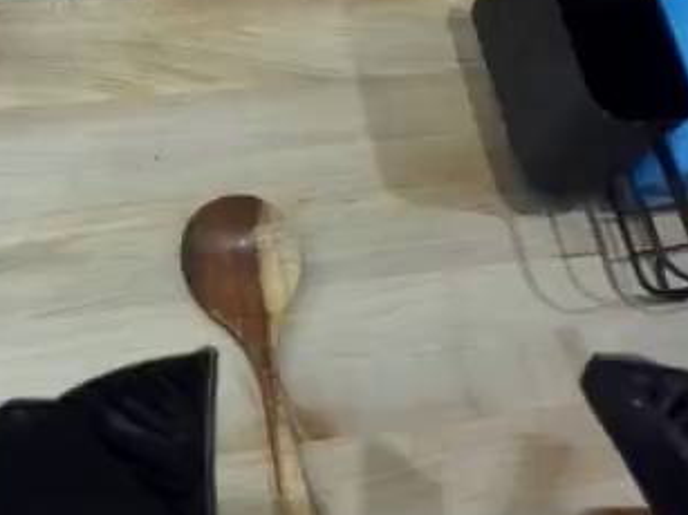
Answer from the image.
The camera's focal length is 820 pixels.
Prompt: Estimate, in the real 3D scene, the distance from pixel (574, 294) to pixel (467, 278).
Response: 67 mm

Prompt: Does pixel (574, 294) lie beyond 300 mm of the camera?
Response: Yes

Prompt: How far is pixel (413, 267) from pixel (628, 124)?
Response: 145 mm

Prompt: Please report the distance between the lens and pixel (532, 359).
Response: 502 mm

Prompt: Is pixel (359, 115) more in the foreground than pixel (628, 124)?
Response: No

Prompt: How far does the camera sit from pixel (370, 95)?
Response: 543 mm

